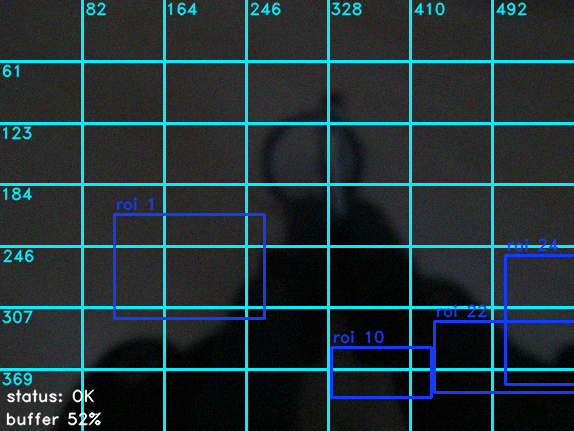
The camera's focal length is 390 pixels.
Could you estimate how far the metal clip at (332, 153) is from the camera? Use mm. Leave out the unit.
94
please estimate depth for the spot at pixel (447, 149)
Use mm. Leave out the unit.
125
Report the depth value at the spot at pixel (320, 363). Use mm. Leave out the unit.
90
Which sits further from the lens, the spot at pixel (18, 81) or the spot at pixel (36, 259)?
spot at pixel (18, 81)
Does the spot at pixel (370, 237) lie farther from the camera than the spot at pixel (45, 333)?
No
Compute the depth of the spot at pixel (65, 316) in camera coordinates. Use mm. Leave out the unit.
109
